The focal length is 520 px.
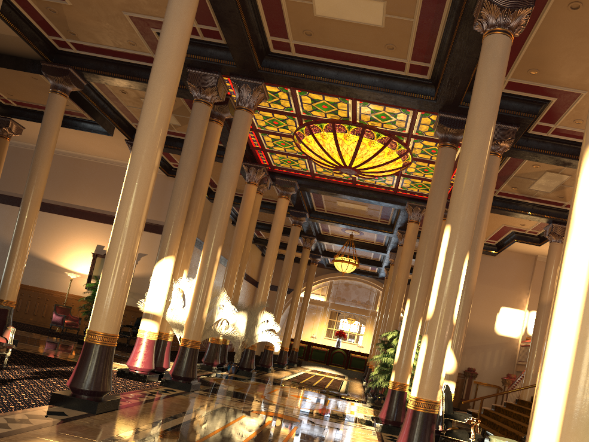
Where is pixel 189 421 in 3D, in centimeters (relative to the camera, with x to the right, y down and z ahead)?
(-132, 254, 641)

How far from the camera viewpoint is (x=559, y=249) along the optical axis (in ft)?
46.1

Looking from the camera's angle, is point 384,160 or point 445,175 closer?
point 445,175

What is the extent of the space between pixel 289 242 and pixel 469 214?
43.4 ft

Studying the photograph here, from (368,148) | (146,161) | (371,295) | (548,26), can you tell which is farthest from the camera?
(371,295)

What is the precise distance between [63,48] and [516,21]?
9.19m

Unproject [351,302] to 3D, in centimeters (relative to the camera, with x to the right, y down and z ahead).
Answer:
(347, 484, 3088)

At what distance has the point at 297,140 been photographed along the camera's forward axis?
1318 cm

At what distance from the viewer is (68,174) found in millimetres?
19931

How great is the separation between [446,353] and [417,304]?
3.48m

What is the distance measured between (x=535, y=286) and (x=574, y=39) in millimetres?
13489

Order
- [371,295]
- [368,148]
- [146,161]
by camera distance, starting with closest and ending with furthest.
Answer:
[146,161] < [368,148] < [371,295]

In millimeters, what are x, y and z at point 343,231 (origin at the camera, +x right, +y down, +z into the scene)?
(2070, 431, 22087)

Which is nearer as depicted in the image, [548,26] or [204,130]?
[548,26]

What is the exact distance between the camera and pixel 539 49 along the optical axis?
8.02 metres

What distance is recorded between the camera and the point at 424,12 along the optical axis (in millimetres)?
7950

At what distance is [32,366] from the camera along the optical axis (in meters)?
8.67

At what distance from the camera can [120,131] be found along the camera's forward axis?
1527 centimetres

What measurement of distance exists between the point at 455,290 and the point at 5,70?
1261cm

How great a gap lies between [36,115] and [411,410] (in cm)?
1458

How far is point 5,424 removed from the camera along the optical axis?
4.74 meters

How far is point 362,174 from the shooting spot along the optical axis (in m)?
13.2

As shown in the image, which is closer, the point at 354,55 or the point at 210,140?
the point at 354,55
